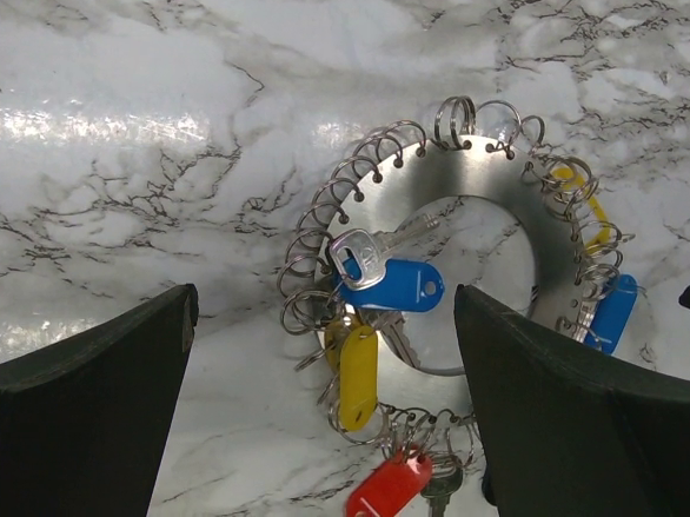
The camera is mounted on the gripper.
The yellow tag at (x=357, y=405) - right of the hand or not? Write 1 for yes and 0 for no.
1

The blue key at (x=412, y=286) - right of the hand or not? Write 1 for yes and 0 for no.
1

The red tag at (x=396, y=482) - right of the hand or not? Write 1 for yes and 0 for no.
1

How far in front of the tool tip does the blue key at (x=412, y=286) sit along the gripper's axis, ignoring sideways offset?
About 3.3 centimetres.

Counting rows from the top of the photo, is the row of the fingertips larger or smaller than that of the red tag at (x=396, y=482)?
Smaller.

